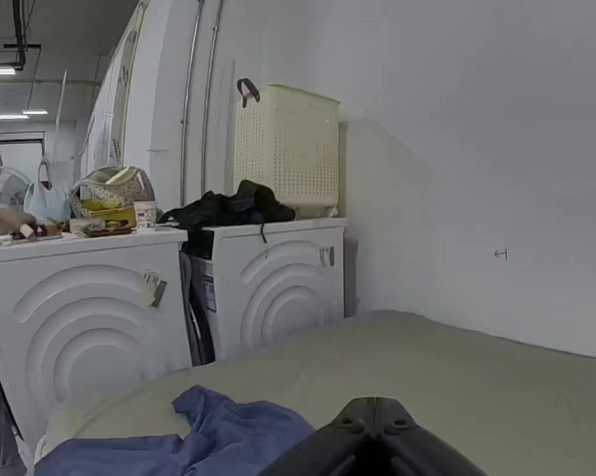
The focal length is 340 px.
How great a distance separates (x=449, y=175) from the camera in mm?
1092

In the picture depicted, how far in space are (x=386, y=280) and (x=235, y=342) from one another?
25.70 inches

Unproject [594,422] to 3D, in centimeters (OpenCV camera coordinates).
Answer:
(54.4, 36.3, 41.0)

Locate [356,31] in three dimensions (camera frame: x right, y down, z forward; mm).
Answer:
(226, -966, 1396)

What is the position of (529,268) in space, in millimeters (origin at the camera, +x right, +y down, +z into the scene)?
(706, 93, 877)

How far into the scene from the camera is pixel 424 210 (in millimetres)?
1182

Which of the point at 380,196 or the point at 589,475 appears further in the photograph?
the point at 380,196

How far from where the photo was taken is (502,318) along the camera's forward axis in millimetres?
954

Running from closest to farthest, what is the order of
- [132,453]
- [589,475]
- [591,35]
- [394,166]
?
[589,475] < [132,453] < [591,35] < [394,166]

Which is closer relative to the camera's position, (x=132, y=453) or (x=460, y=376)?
(x=132, y=453)

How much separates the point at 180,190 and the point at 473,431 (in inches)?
67.34

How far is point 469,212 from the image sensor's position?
104.0 cm

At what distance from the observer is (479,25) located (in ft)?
3.067

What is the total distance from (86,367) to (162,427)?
34.4cm

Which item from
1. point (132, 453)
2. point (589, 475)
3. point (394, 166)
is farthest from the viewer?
point (394, 166)

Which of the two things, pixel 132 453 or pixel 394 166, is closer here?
pixel 132 453

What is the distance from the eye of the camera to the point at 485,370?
0.718 metres

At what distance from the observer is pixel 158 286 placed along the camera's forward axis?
0.878 metres

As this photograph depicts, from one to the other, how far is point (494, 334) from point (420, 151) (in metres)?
0.717

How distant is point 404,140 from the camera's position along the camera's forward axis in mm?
1235

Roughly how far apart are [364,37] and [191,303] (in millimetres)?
1300

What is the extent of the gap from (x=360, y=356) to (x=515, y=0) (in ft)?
4.171

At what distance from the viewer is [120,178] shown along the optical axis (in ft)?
3.650
